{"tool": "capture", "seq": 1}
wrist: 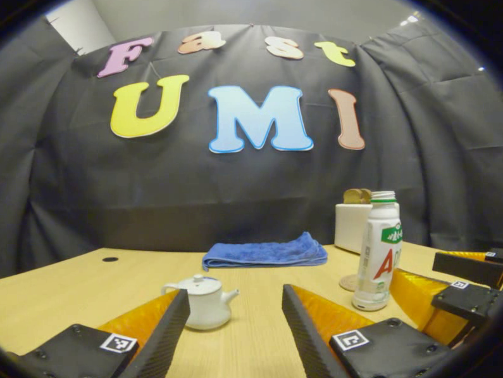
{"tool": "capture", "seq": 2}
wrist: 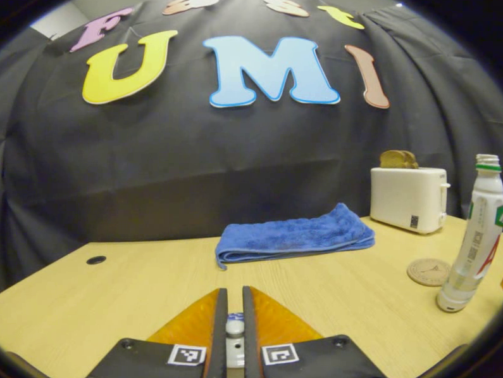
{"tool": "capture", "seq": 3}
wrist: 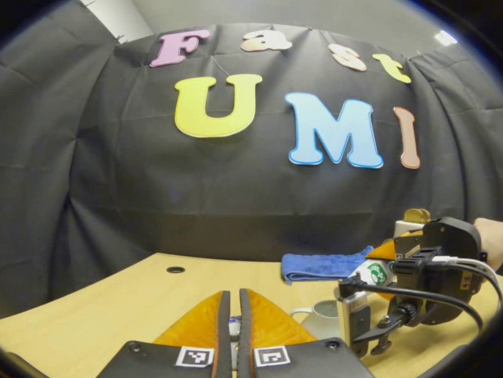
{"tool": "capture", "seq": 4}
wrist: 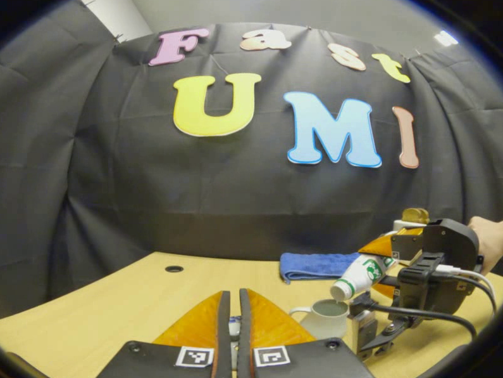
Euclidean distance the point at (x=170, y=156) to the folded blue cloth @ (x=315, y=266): 63.2 cm
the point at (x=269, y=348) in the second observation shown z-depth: 6.2 cm
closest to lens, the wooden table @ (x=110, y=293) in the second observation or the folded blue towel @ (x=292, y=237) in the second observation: The wooden table
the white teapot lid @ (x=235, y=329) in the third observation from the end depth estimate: 7.9 cm
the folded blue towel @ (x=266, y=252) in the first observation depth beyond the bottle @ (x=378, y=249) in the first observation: 31.6 cm
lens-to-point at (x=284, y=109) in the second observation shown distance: 51.9 cm
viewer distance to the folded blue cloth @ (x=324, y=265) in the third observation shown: 56.8 cm
